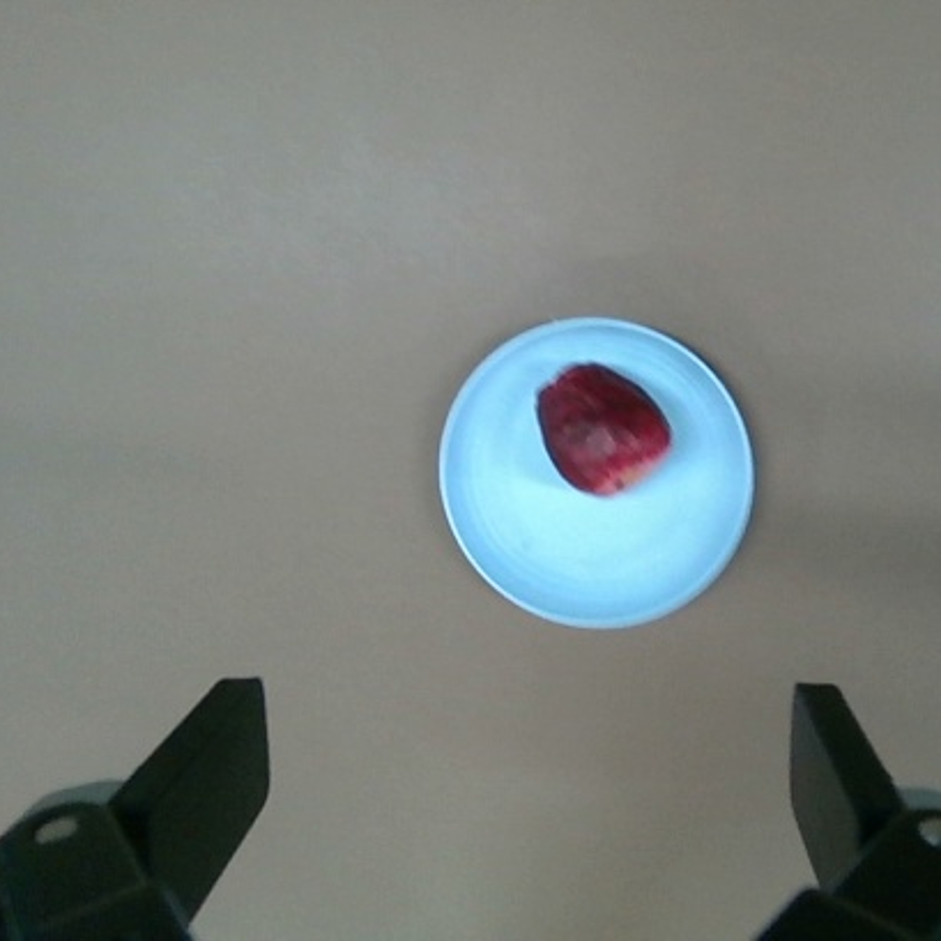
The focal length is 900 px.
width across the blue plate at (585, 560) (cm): 20.1
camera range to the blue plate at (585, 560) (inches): 23.4
